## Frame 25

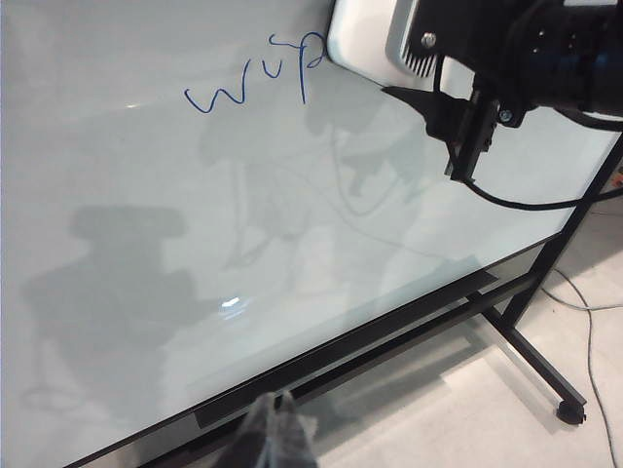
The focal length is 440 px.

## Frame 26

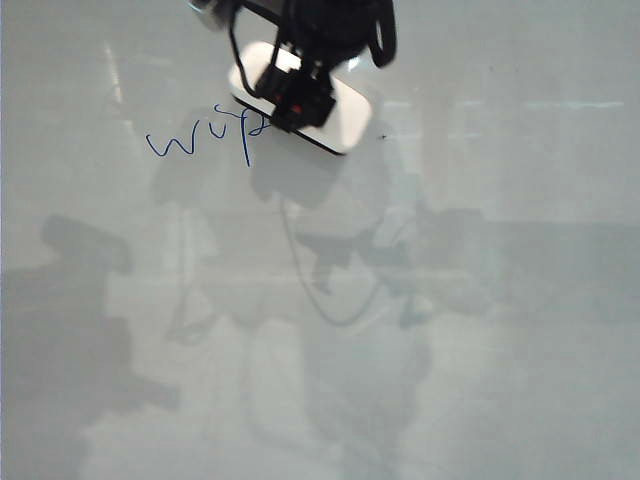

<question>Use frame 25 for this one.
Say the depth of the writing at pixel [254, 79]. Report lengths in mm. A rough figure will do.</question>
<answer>354 millimetres</answer>
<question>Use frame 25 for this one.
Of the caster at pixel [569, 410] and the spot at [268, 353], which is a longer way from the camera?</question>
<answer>The caster at pixel [569, 410]</answer>
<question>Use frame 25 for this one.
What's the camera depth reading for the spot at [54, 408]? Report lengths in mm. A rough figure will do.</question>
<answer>446 millimetres</answer>
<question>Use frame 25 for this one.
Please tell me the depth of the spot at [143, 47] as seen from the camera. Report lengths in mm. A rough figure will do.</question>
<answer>298 millimetres</answer>
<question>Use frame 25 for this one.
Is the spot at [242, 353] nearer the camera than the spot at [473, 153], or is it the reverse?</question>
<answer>The spot at [473, 153]</answer>
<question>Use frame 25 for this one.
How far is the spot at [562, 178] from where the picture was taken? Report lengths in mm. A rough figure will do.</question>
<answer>788 millimetres</answer>
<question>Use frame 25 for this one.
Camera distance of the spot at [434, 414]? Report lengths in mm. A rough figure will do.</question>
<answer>1189 millimetres</answer>
